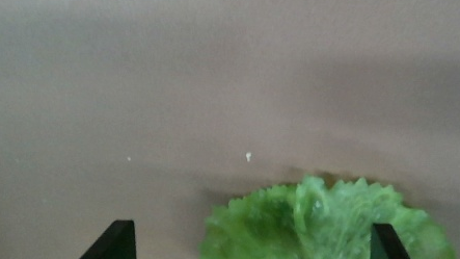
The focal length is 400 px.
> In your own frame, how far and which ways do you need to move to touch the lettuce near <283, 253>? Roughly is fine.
Right 11 millimetres, then down 16 millimetres, then forward 12 millimetres
